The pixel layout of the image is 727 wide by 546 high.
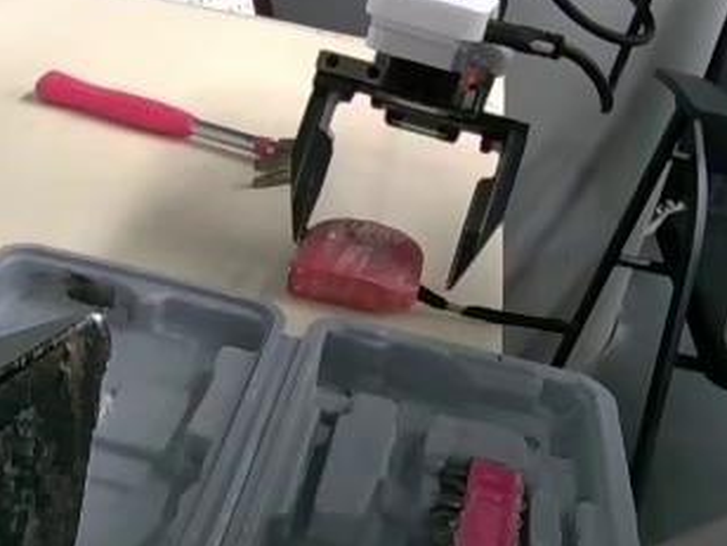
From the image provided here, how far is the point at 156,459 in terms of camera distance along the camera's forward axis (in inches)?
11.26

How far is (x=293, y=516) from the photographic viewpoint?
0.900ft

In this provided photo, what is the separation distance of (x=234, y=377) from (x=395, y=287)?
0.103 meters

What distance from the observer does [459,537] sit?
270mm

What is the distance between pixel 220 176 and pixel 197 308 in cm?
15.3

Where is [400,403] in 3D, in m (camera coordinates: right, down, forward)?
(0.013, 0.046, 0.331)

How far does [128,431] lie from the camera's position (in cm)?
29.7

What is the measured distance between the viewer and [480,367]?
0.346m

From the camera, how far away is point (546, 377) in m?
0.344

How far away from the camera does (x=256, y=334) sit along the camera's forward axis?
34.8 cm

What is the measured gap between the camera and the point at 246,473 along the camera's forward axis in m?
0.279

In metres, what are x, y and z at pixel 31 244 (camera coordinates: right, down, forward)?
(-0.129, -0.011, 0.358)

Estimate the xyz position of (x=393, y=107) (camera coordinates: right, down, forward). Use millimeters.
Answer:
(14, -73, 413)

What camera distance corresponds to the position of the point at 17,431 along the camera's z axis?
0.249ft

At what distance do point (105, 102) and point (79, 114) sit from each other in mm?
16

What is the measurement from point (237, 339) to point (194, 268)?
0.065m
